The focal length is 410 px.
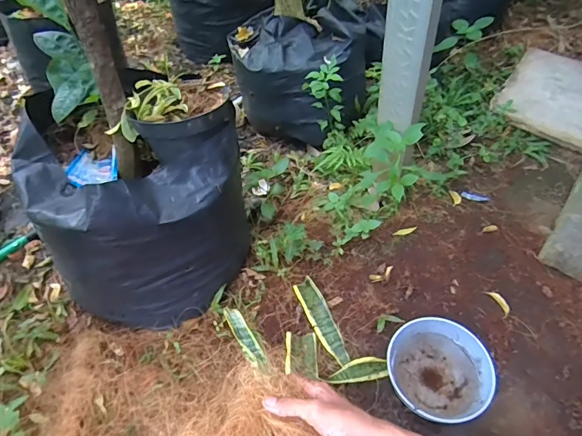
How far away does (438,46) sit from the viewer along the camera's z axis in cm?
126.0

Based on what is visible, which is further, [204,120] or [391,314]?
[391,314]

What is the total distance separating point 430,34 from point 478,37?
2.412 feet

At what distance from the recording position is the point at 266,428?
1.270 ft

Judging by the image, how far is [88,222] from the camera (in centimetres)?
52.6

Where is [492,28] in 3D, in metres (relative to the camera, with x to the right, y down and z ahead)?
(0.745, -0.700, 1.512)

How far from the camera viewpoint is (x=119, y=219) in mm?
530

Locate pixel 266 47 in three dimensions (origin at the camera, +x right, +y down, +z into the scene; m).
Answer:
(-0.057, -0.392, 0.940)

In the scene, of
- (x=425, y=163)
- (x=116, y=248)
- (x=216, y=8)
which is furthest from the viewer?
(x=216, y=8)

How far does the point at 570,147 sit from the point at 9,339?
127.8cm

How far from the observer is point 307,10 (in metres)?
1.104

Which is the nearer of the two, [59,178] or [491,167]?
[59,178]

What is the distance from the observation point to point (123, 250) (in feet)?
1.860

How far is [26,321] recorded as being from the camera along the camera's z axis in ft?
2.400

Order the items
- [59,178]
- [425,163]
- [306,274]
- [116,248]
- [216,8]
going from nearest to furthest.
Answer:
[116,248] → [59,178] → [306,274] → [425,163] → [216,8]

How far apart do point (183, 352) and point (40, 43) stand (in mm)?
524

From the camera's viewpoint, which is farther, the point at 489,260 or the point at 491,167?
the point at 491,167

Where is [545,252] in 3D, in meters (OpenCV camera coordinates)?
(0.489, 0.067, 0.788)

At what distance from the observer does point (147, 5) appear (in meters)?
1.711

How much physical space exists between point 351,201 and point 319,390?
0.528 meters

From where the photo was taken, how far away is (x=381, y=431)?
365mm

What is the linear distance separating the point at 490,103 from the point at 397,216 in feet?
1.686

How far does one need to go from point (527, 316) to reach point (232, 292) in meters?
0.526
